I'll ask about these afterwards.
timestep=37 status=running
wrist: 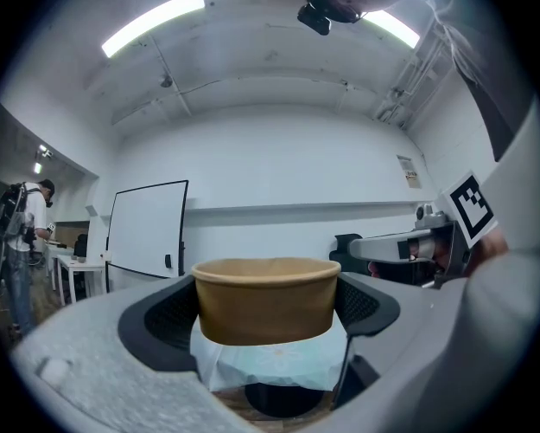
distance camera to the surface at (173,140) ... 1.4m
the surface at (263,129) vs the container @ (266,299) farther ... the surface at (263,129)
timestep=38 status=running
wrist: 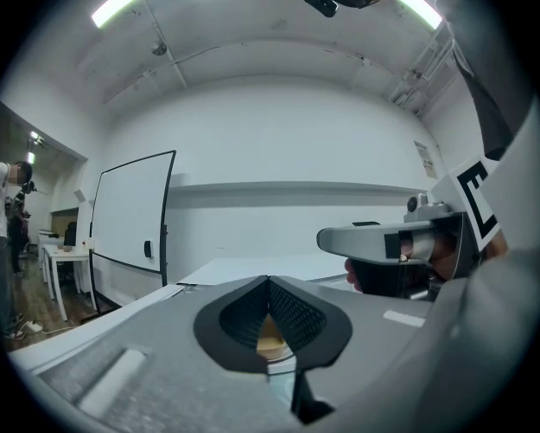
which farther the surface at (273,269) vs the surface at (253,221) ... the surface at (253,221)
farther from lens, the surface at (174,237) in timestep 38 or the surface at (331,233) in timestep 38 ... the surface at (174,237) in timestep 38
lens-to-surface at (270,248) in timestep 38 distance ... 1.0m
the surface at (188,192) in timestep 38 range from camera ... 1.1m
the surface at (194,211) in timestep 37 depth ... 1.3m
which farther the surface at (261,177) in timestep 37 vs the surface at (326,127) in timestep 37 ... the surface at (326,127) in timestep 37
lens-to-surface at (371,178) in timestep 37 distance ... 1.3m
